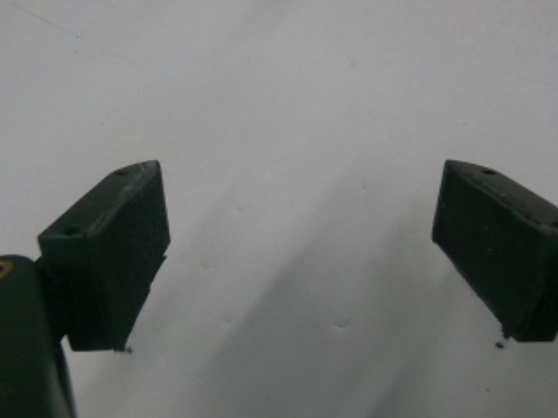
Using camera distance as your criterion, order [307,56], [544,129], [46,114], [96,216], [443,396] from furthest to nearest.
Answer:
[46,114], [307,56], [544,129], [443,396], [96,216]

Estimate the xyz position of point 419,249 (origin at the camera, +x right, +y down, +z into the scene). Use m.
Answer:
(0.043, 0.013, 0.116)

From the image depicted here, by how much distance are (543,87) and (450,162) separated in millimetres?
65

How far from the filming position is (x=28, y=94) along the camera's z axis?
0.725 feet

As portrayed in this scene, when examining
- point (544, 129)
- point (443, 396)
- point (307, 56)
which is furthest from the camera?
point (307, 56)

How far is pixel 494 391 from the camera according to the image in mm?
94

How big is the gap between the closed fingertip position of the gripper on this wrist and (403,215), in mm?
38

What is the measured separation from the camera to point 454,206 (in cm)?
9.6

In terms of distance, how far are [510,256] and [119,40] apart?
22.9 centimetres

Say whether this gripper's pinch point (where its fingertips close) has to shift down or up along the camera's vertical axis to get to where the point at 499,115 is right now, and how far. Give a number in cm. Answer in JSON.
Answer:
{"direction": "up", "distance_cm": 2.8}

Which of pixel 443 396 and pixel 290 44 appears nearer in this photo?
pixel 443 396

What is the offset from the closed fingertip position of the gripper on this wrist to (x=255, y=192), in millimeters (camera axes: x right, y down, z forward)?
(-15, -2, 36)

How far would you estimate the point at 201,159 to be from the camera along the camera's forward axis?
159 mm

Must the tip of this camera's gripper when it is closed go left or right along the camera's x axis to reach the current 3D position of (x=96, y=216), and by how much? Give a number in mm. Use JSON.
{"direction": "left", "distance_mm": 43}

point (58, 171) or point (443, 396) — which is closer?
point (443, 396)

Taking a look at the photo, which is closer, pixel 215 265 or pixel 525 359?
pixel 525 359

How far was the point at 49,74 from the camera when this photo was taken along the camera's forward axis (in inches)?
8.89

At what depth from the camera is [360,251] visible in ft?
0.397

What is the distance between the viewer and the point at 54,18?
0.848 feet

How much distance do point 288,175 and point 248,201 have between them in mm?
18

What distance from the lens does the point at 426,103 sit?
0.141 metres

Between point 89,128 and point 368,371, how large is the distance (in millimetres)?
170

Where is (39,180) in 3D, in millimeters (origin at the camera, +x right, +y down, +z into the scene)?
(-115, -14, 181)

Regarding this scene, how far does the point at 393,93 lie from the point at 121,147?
12.3 centimetres

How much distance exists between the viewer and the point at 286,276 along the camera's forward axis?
0.124 m

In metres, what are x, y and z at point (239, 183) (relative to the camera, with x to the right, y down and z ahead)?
(-0.015, -0.010, 0.147)
